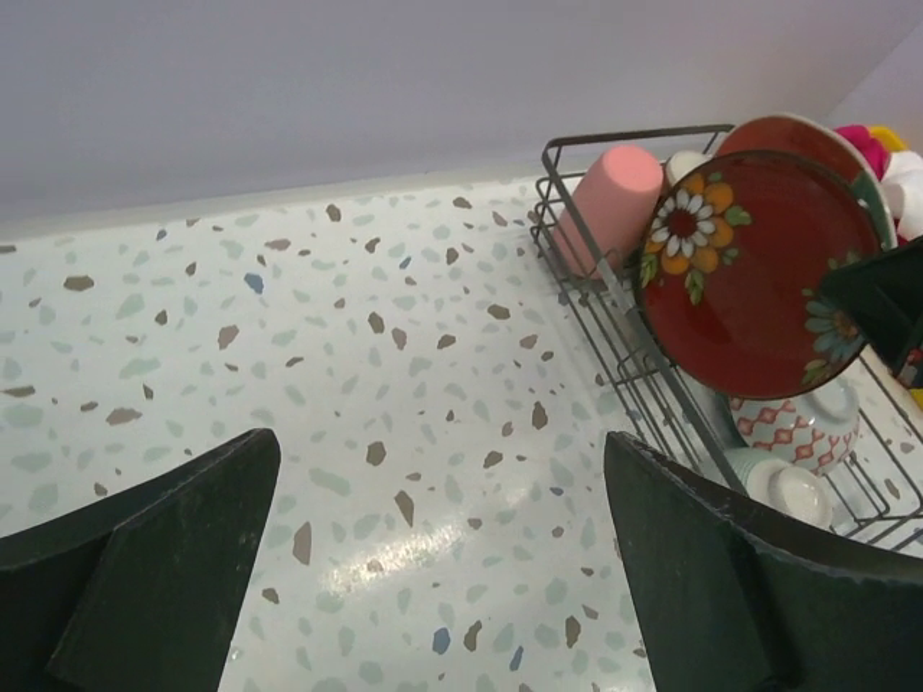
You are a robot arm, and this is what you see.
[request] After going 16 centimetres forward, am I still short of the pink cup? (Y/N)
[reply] Y.
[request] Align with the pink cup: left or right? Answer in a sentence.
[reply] Pretty sure it's right.
